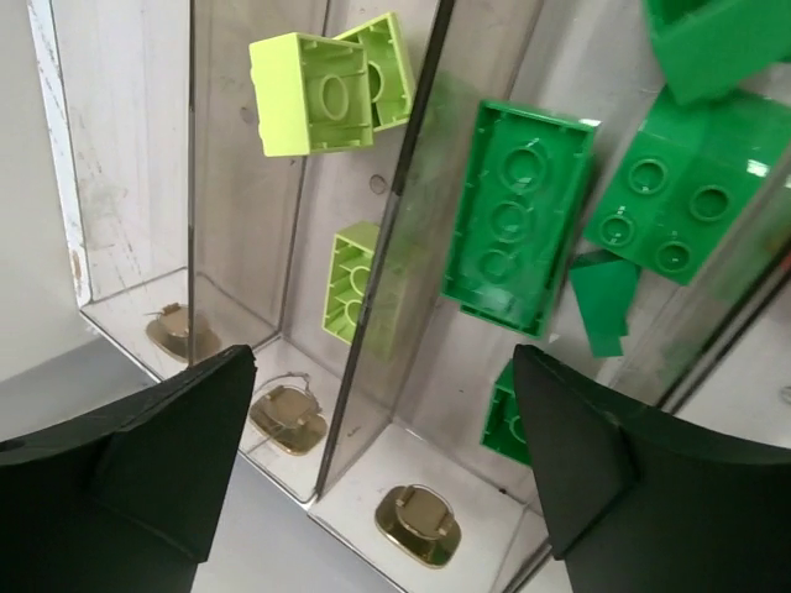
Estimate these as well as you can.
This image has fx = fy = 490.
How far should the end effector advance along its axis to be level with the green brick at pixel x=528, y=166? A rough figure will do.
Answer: ~4 centimetres
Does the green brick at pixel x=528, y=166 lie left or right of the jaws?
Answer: right
